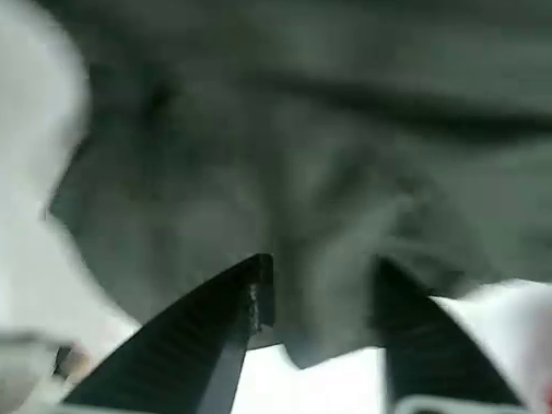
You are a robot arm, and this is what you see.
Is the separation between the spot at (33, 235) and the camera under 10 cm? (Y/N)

N

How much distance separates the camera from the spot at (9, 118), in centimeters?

17.8 cm

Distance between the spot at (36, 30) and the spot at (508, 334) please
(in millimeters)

210 mm

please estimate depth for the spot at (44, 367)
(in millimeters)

234 mm

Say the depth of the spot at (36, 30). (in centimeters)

16.1 cm

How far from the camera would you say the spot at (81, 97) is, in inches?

6.7 in

